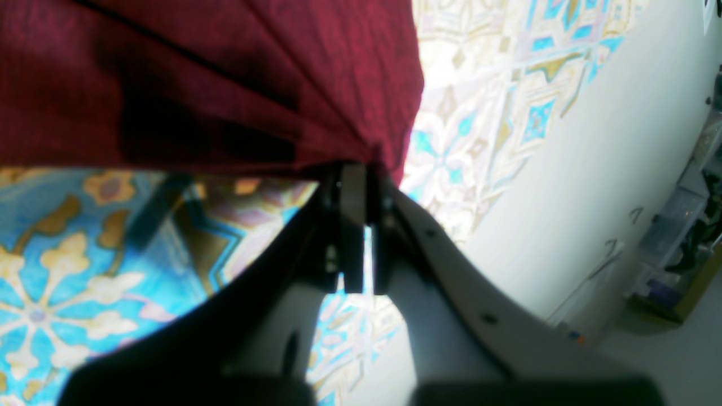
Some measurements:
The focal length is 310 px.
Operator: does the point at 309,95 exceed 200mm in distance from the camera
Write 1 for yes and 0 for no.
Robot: 0
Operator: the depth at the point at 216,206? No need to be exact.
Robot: 115mm
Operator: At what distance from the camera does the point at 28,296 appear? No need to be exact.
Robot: 94mm
